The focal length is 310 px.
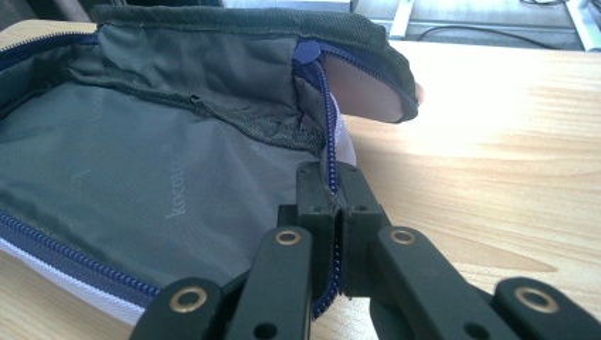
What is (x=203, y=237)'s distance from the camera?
0.119m

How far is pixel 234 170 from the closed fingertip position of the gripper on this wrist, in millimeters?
53

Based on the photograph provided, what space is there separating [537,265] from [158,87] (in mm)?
237

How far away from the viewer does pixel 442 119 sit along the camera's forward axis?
24.0 cm

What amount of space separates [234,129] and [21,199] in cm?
9.8

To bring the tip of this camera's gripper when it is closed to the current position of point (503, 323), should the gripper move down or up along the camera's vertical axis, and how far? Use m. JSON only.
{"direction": "down", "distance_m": 0.018}

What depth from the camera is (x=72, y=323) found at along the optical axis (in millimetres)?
165

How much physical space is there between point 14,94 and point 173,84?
0.095m

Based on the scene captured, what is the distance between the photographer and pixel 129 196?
14.1cm

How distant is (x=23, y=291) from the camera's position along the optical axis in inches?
7.05

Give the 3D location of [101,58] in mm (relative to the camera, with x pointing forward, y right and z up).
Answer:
(189, -123, 68)

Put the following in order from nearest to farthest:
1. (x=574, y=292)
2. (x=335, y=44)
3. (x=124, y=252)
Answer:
(x=124, y=252) → (x=335, y=44) → (x=574, y=292)

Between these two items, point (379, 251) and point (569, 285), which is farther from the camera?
point (569, 285)

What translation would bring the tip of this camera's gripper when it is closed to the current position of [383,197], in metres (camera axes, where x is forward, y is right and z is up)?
(0.090, 0.046, -0.012)

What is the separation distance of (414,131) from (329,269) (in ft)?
0.611

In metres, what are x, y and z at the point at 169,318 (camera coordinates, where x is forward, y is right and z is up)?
(0.050, -0.021, -0.024)

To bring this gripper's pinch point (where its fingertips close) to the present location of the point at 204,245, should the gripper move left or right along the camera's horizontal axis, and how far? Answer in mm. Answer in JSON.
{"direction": "left", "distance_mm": 45}

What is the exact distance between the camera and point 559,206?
0.186m

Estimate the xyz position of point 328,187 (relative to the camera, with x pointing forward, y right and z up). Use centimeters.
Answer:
(8.8, 0.8, -0.5)

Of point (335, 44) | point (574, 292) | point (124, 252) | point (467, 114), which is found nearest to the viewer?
point (124, 252)

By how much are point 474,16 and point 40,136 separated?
1796 millimetres

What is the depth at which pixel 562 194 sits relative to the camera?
0.623 ft

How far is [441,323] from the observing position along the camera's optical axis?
0.155ft

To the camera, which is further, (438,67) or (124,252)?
(438,67)

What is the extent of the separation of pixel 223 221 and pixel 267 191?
0.072ft

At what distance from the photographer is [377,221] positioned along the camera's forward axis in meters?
0.075

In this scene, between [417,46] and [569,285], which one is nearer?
[569,285]
